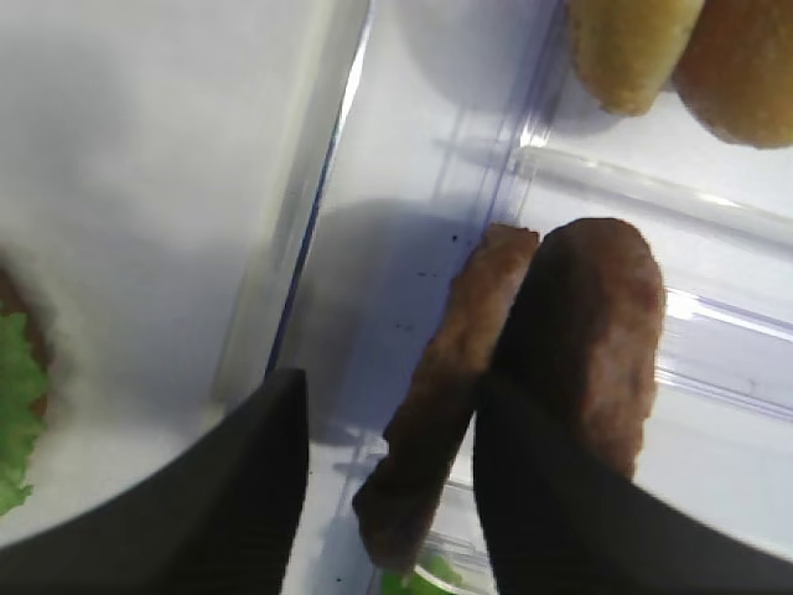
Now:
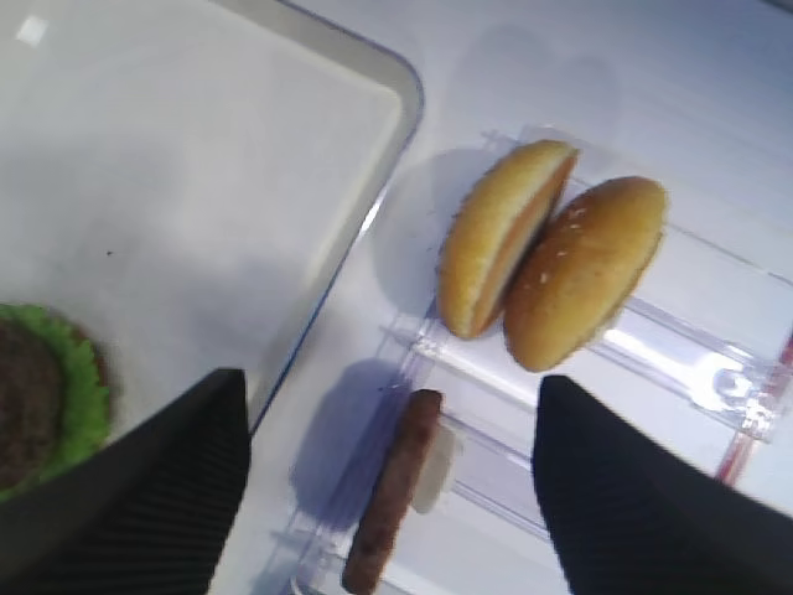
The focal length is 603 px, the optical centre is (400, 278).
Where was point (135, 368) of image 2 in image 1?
[64, 279]
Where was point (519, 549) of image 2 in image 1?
[686, 419]
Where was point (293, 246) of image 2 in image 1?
[266, 30]
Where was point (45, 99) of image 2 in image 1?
out of view
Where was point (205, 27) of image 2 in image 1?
out of view
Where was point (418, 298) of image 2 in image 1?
[489, 81]
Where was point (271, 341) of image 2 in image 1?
[268, 197]
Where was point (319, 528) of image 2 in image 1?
hidden
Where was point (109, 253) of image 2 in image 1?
out of view
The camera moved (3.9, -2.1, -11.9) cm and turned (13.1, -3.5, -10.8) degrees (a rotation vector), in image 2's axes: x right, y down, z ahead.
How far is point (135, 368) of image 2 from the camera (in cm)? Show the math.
In image 1: (64, 279)
Lens distortion: small
Without the rotation = (64, 279) rotated by (-13.1, 3.5, 10.8) degrees = (99, 357)
Disparity in x = 99 - 135 = -36 px
Pixels from centre = 99 - 400 = -301 px
Depth = (focal length * move right - pixels from centre * move ahead) / disparity = (603 * 3.9 - (-301) * (-11.9)) / (-36) = (2351.7 - 3581.9) / (-36) = -1230.2 / (-36) = 34.2 cm
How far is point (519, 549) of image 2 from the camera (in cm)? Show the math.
In image 1: (686, 419)
Lens distortion: small
Without the rotation = (686, 419) rotated by (-13.1, 3.5, 10.8) degrees = (714, 647)
Disparity in x = 714 - 519 = 195 px
Pixels from centre = 714 - 400 = 314 px
Depth = (focal length * move right - pixels from centre * move ahead) / disparity = (603 * 3.9 - 314 * (-11.9)) / 195 = (2351.7 - (-3736.6)) / 195 = 6088.3 / 195 = 31.2 cm
